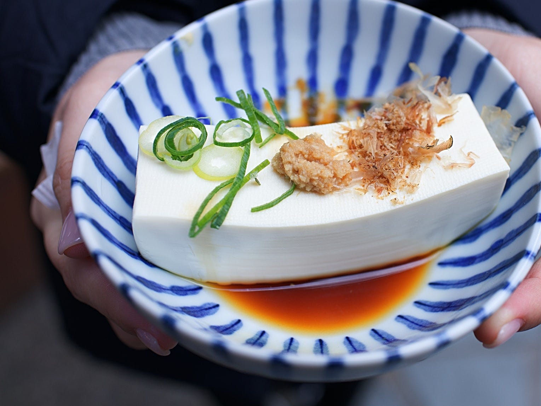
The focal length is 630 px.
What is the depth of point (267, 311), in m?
0.198
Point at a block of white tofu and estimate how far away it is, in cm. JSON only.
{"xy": [316, 215], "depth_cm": 19.0}
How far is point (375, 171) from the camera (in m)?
0.196
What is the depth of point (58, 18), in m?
0.224
